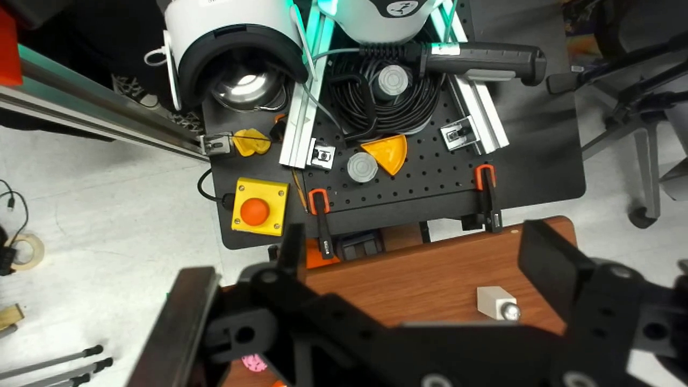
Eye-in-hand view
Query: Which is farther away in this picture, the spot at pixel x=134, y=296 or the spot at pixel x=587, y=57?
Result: spot at pixel x=134, y=296
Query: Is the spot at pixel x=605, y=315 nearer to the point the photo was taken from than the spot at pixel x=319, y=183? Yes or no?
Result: yes
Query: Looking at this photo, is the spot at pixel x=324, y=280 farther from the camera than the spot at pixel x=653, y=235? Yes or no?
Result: no
